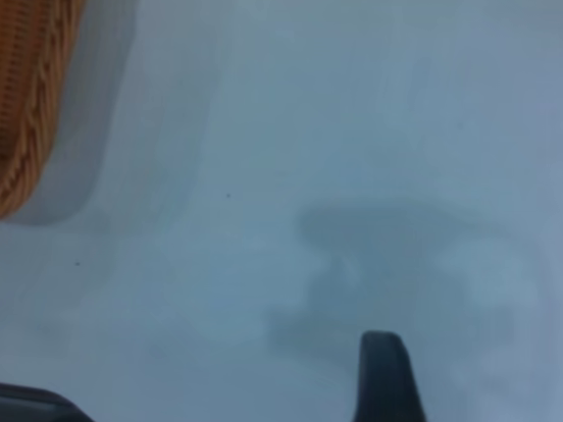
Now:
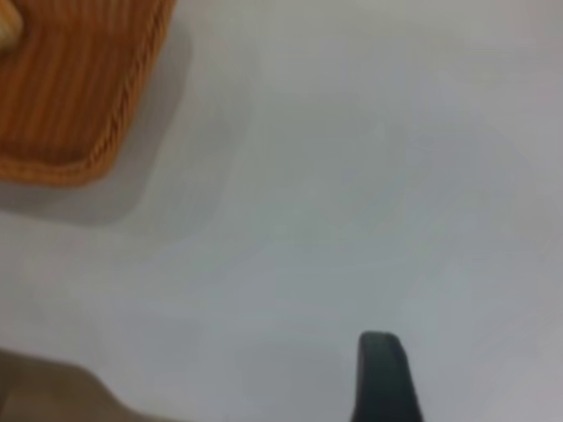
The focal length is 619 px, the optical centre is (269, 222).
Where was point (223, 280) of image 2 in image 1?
[206, 282]
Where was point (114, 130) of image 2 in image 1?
[33, 140]
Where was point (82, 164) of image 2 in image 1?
out of view
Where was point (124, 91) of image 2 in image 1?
[39, 79]
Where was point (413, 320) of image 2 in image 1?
[436, 314]
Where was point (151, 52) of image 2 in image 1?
[68, 16]
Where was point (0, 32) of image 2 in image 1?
out of view
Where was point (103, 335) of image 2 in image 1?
[72, 356]
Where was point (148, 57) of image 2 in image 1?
[65, 25]
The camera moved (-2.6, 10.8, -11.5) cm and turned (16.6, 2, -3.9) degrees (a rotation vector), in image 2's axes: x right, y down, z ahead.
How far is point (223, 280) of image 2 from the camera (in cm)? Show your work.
In image 1: (206, 282)
Lens distortion: small
Without the rotation = (206, 282) rotated by (-16.6, -2, 3.9) degrees = (168, 469)
Disparity in y = 469 − 280 = 189 px
Pixels from centre = 469 − 222 = 247 px
Depth = (focal length × move down − pixels from centre × move ahead) / disparity = (619 × 10.8 − 247 × (-11.5)) / 189 = (6685.2 − (-2840.5)) / 189 = 9525.7 / 189 = 50.4 cm
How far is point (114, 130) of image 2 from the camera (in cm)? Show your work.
In image 1: (33, 140)
Lens distortion: small
Without the rotation = (33, 140) rotated by (-16.6, -2, 3.9) degrees = (8, 304)
Disparity in y = 304 − 130 = 174 px
Pixels from centre = 304 − 222 = 82 px
Depth = (focal length × move down − pixels from centre × move ahead) / disparity = (619 × 10.8 − 82 × (-11.5)) / 174 = (6685.2 − (-943)) / 174 = 7628.2 / 174 = 43.8 cm
